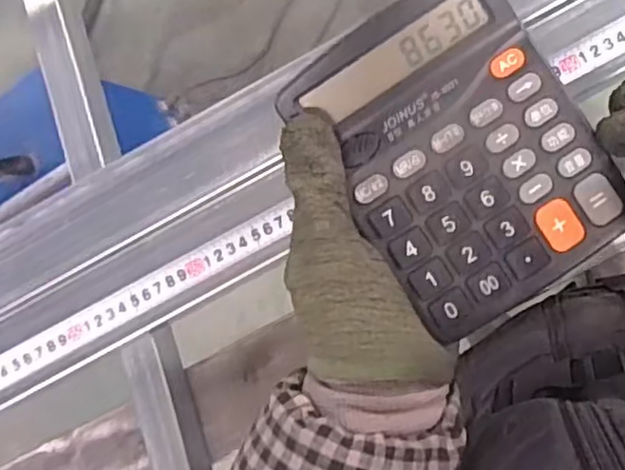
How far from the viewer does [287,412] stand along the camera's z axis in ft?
0.992

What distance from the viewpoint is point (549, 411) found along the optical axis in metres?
0.283

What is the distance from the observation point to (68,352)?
1.734ft

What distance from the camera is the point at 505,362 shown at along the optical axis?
0.447m

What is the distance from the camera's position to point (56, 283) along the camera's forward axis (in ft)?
1.758

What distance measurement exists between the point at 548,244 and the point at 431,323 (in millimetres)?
66

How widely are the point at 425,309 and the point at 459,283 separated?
0.020 metres

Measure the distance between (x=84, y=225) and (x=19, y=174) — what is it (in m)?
0.627

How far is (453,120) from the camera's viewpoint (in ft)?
0.966

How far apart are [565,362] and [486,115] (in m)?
0.189

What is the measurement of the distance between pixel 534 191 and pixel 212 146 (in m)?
0.275

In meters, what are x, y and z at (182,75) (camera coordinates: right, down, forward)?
(-0.270, -0.352, 1.477)

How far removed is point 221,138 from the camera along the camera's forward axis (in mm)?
496

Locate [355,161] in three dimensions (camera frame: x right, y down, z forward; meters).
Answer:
(0.022, -0.035, 0.308)

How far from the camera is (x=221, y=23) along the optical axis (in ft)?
4.710

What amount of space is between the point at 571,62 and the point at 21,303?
0.432m

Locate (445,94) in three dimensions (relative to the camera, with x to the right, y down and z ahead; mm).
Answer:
(62, -65, 293)

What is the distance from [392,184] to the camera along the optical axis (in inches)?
12.03
